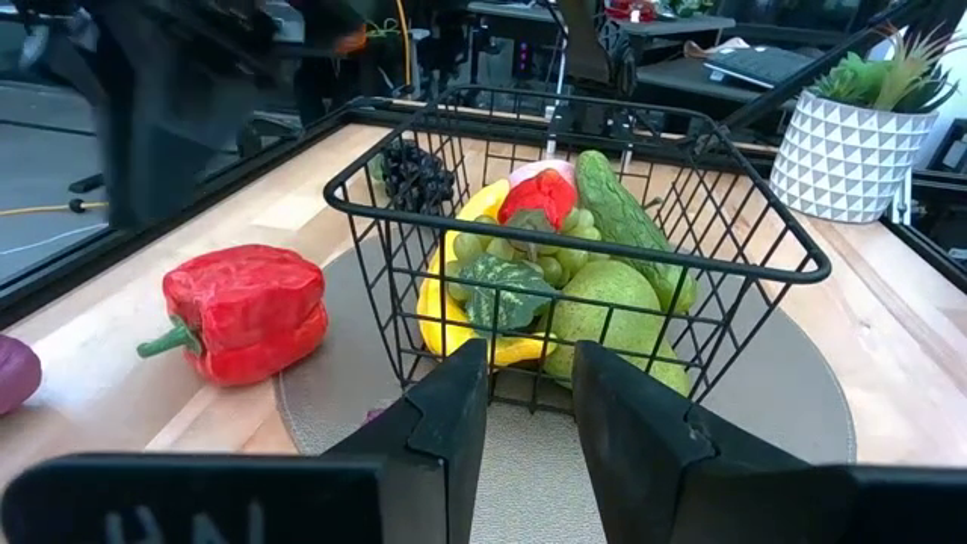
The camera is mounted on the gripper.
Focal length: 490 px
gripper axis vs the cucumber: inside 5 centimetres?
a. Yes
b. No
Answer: b. No
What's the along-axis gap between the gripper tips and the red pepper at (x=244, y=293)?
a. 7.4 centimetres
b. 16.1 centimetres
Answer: b. 16.1 centimetres
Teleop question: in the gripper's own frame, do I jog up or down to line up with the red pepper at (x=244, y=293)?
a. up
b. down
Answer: b. down
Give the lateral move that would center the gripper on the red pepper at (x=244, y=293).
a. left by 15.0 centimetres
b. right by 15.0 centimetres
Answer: a. left by 15.0 centimetres
